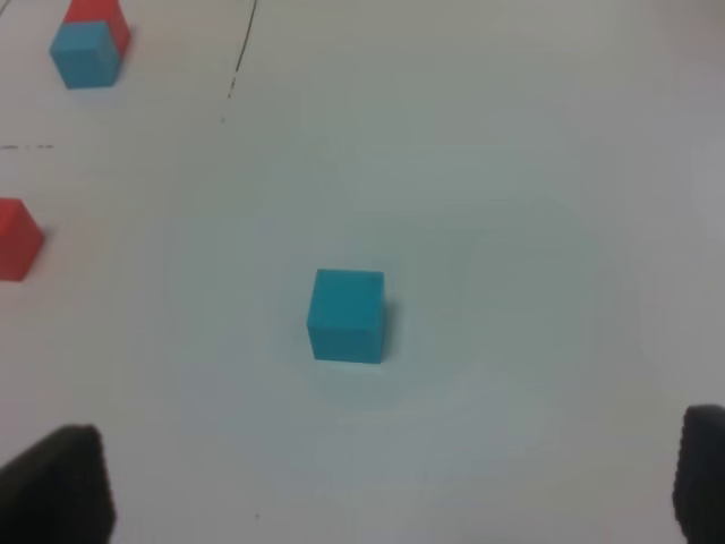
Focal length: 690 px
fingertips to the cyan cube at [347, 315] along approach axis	24.7 cm
